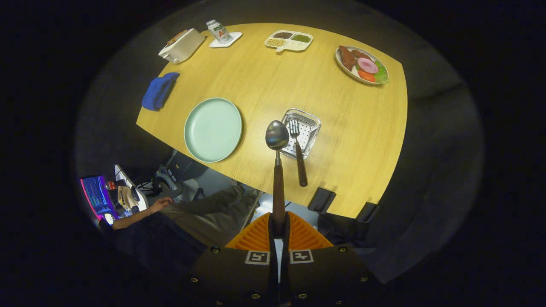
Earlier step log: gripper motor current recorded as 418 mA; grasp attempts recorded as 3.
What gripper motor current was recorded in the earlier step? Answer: 418 mA
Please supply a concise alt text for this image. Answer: A gripper holds a spoon above a wooden table set with dishes and food.
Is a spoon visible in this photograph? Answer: Yes, a spoon is visible.
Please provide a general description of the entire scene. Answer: A wide-angle view looks down on a light wooden table holding several dishes, a fork, a blue cloth-like item and a small bottle. A gripper with orange parts extends from the bottom edge and holds a spoon over the table. The surroundings are dark, and a person's arm is partly visible at the lower left.
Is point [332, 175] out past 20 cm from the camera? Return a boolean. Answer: true
